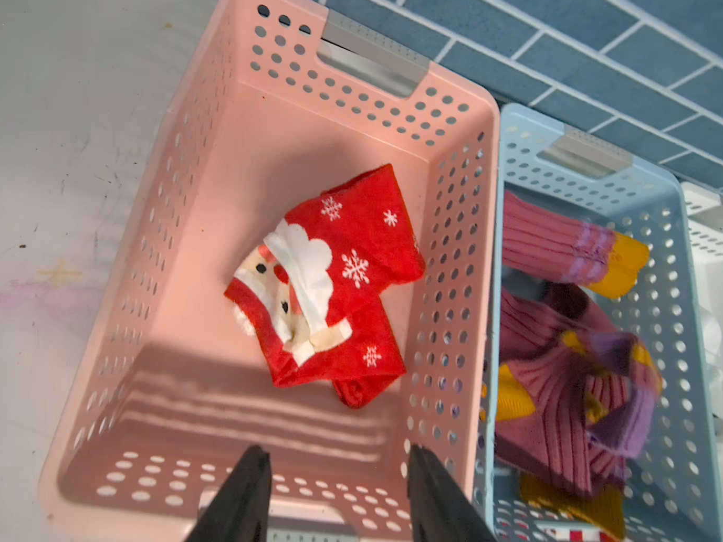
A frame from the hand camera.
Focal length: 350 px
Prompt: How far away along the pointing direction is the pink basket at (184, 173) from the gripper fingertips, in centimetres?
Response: ~16.2 cm

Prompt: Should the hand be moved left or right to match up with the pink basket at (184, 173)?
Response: left

